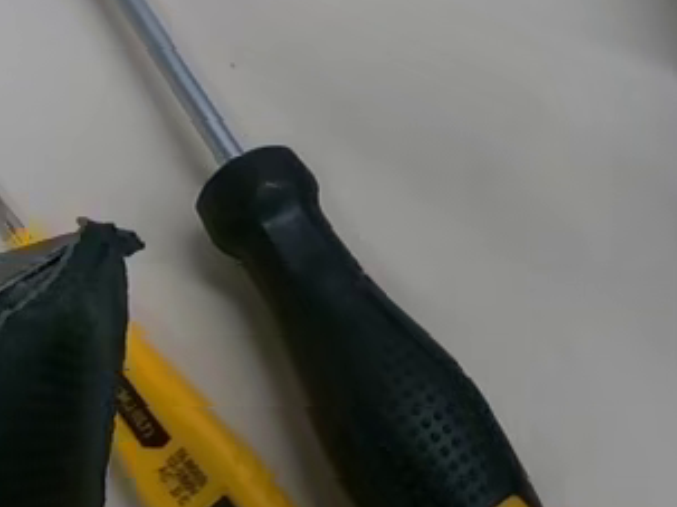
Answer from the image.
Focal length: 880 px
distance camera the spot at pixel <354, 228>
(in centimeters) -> Roughly 17.7 cm.
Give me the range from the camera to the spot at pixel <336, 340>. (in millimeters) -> Roughly 153 mm.
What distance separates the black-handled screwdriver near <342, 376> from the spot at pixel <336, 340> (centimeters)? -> Roughly 0.6 cm.
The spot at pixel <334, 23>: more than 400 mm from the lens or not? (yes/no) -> No.
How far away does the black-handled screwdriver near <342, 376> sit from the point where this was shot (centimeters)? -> Roughly 15.1 cm.
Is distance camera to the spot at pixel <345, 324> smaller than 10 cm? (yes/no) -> No.
